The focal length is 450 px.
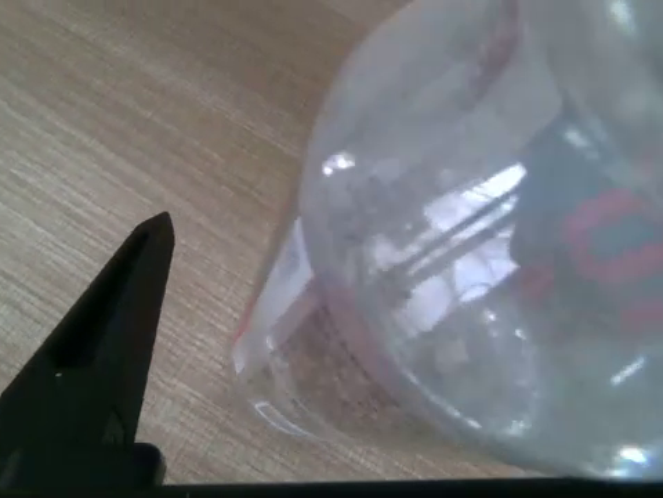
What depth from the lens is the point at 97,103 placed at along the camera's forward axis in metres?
0.207

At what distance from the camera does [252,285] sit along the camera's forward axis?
0.197m

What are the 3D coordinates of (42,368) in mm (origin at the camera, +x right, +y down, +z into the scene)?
(-48, 20, 70)

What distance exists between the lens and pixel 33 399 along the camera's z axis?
0.215 feet

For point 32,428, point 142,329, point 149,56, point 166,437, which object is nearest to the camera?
point 32,428

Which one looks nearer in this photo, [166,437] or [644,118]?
[166,437]

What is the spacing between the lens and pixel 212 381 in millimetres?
178

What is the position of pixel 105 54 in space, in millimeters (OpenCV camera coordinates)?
(-114, -99, 217)

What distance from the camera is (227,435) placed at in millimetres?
173

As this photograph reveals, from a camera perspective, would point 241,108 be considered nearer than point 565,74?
Yes

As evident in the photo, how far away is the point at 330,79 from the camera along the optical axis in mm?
250

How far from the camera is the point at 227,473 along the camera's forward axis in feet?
0.550

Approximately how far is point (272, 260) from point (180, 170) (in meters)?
0.061

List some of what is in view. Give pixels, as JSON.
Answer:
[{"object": "clear bottle", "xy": [496, 235]}]

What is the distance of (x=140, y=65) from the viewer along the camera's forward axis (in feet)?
0.724

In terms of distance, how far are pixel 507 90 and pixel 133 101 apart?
0.707 feet

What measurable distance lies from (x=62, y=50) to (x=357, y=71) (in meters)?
0.154

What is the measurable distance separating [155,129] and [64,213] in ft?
0.193
